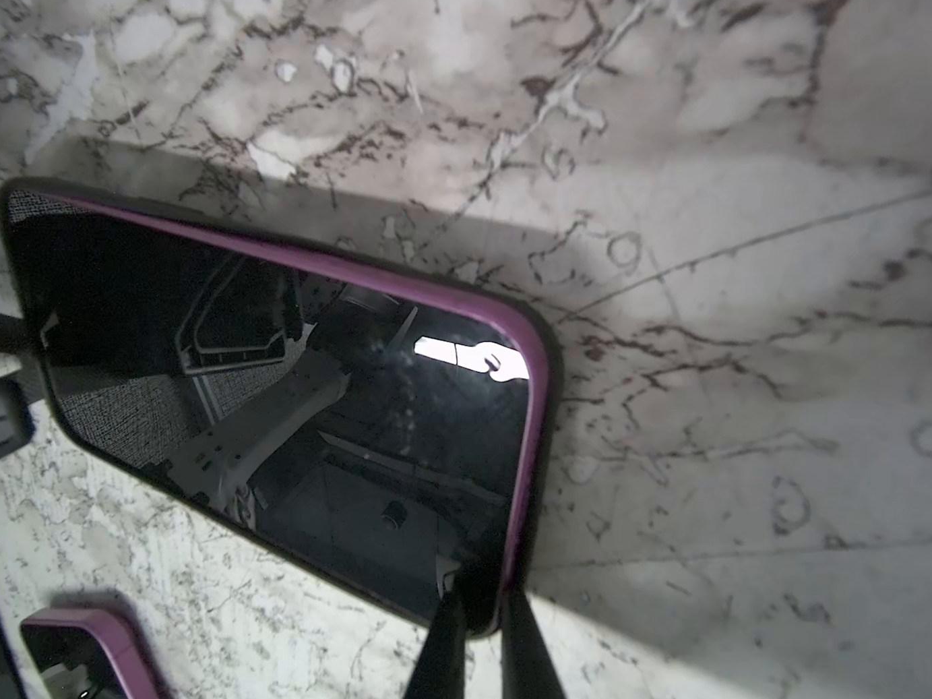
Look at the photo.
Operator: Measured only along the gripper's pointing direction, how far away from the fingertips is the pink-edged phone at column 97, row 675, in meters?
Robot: Something like 0.044 meters.
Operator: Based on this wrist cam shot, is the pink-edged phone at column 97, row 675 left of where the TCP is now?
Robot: Yep.
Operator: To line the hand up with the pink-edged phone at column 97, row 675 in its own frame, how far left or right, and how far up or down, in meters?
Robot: Move the gripper 0.148 meters to the left and 0.092 meters down.
